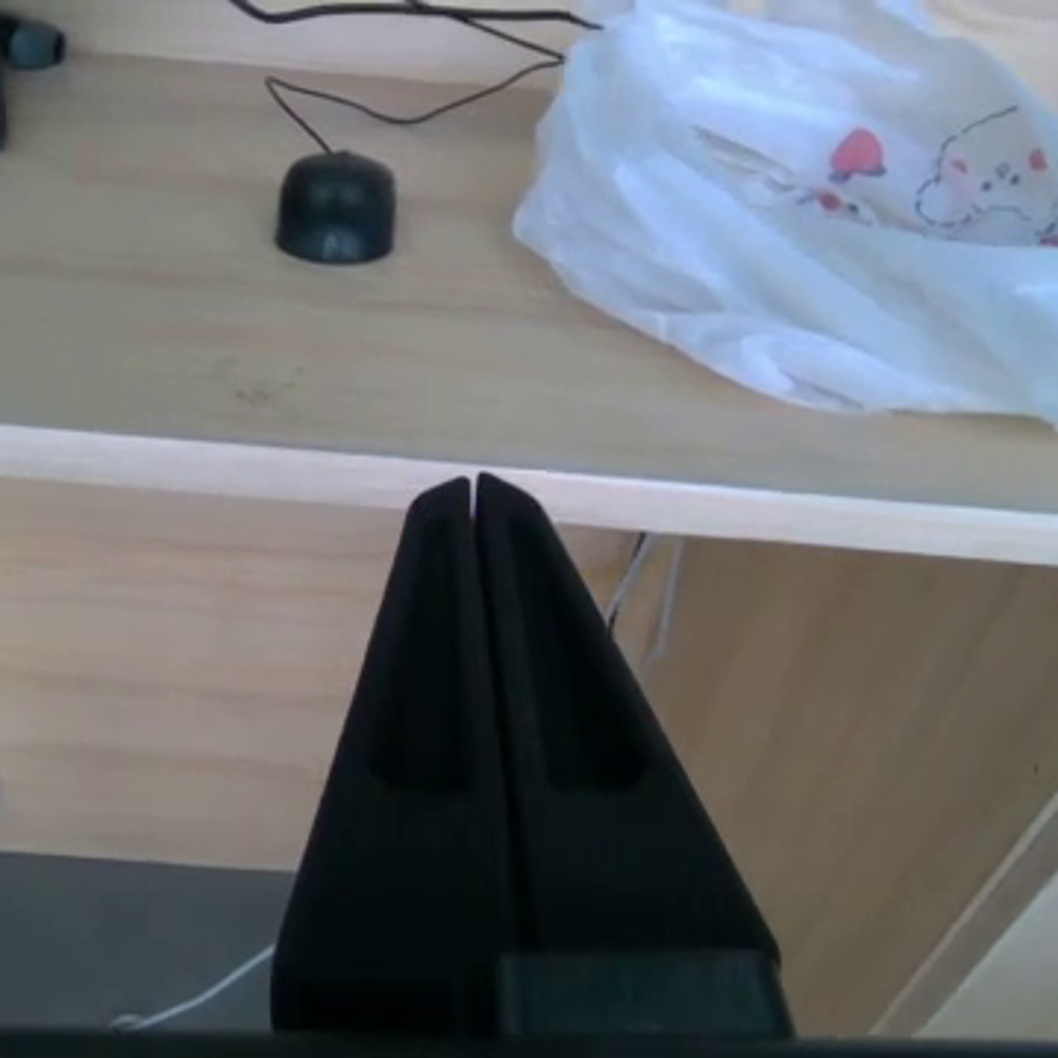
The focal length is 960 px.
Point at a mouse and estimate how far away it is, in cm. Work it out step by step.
Pixel: (336, 189)
Edges: (280, 207), (395, 207)
Apparent size = 395 − 280 = 115 px
Real size ≈ 4.8 cm
Distance from the camera = focal length × real size / apparent size = 960 × 4.8 / 115 = 40.1 cm
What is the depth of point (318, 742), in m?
1.064
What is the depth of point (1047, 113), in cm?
42.7
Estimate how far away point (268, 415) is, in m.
0.289
